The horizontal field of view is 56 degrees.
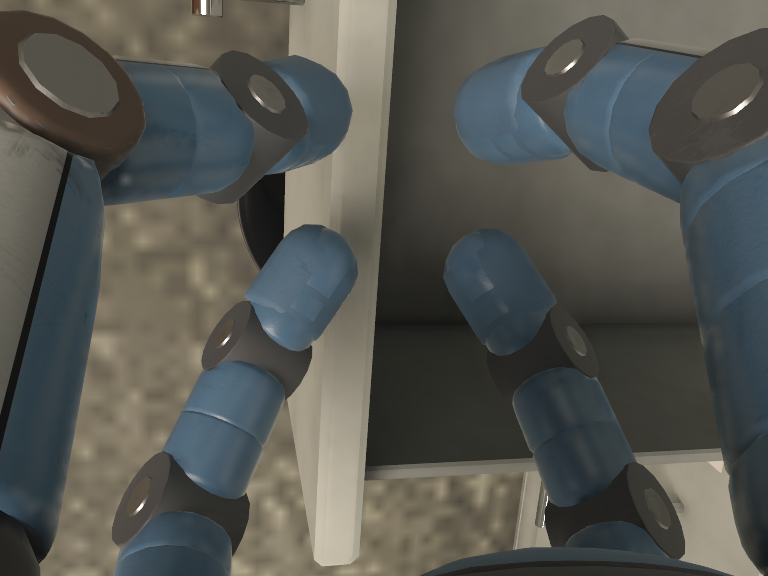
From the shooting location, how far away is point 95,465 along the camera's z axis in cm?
92.3

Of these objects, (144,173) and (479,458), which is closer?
(144,173)

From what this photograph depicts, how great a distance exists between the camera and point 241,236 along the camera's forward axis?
0.87 meters

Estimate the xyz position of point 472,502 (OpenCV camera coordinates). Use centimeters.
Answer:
(13.1, 31.7, 106.1)

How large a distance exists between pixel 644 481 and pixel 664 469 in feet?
1.93

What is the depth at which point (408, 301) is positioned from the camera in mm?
407

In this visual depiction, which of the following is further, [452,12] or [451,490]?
[451,490]

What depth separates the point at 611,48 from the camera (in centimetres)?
11.7

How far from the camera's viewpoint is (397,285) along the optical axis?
15.87 inches

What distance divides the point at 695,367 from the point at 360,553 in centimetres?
78.0

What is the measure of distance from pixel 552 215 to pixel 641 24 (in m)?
0.11

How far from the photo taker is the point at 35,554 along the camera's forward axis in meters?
0.07

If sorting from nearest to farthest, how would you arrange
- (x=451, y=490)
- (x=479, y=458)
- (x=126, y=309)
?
1. (x=479, y=458)
2. (x=126, y=309)
3. (x=451, y=490)

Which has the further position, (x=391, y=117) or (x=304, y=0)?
(x=391, y=117)

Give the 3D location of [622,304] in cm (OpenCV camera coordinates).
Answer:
(14.5, 1.0, 43.7)

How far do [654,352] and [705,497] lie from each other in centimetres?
30.7

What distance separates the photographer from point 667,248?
16.96 inches

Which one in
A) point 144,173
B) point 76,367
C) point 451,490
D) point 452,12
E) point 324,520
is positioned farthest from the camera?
point 451,490

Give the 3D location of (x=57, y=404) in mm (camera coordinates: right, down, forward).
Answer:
(-30, 11, 66)

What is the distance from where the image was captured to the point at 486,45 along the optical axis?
14.62 inches

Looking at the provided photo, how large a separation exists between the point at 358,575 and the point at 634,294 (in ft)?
2.55

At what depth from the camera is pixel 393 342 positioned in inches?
15.11

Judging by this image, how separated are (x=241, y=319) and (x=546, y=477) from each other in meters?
0.08
